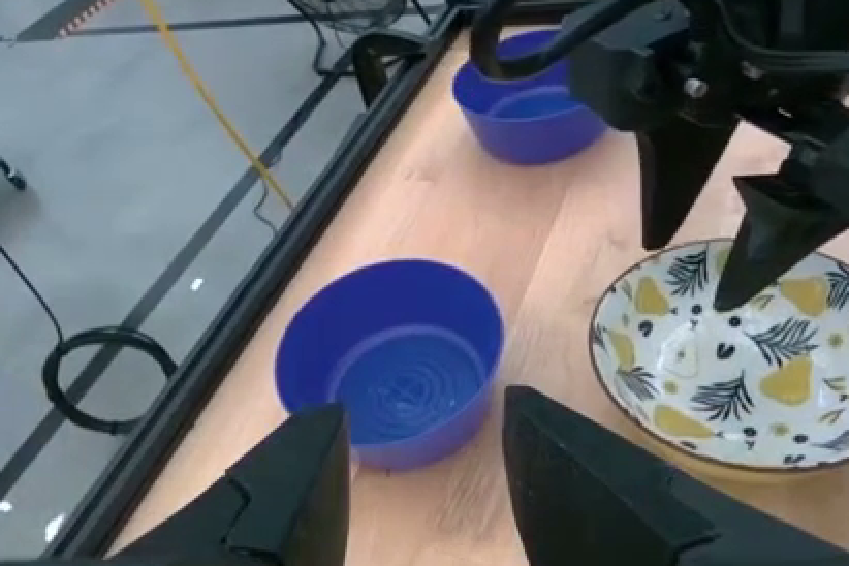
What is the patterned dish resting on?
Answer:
The patterned dish is resting on a wooden tabletop.
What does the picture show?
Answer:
Black robot grippers are positioned over a wooden table holding two blue bowls and a white bowl with a pear and leaf pattern.
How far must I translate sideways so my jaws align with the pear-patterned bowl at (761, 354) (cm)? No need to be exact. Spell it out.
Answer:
eighteen centimetres right
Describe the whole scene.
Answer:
A wooden table with a black frame holds two plain blue bowls and a white bowl decorated with yellow pears and dark leaves. Black gripper fingers reach in from the bottom, and another black robotic gripper hangs over the patterned bowl. Beyond the table is a grey floor with dark lines, a yellow cable and a coiled black cable.
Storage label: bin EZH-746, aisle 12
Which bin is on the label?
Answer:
Bin EZH-746
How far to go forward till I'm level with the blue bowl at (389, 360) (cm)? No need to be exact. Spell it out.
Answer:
twenty-six centimetres
